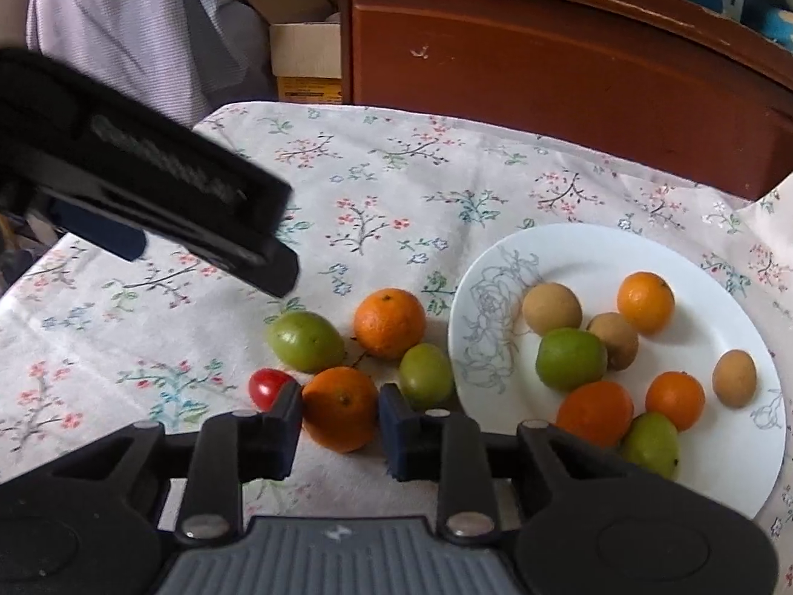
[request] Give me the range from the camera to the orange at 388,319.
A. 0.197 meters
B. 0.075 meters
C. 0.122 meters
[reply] A.
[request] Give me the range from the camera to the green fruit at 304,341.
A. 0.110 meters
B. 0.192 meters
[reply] B.
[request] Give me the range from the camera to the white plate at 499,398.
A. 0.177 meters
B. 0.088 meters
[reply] A.
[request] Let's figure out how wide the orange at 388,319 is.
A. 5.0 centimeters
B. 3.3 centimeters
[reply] B.
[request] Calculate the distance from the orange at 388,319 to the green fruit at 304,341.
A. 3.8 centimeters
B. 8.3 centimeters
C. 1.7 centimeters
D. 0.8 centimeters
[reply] A.
